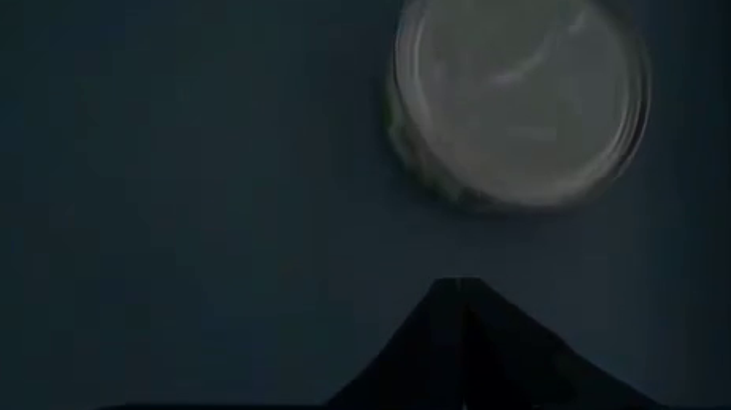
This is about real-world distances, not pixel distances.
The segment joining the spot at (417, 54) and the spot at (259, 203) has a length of 0.070 m.
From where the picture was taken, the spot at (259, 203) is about 0.173 m away.
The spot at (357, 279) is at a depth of 0.174 m.
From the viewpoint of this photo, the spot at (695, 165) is 0.203 m away.
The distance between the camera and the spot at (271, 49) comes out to 0.182 m.
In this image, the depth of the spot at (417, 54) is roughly 0.156 m.
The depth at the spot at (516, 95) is 0.159 m.
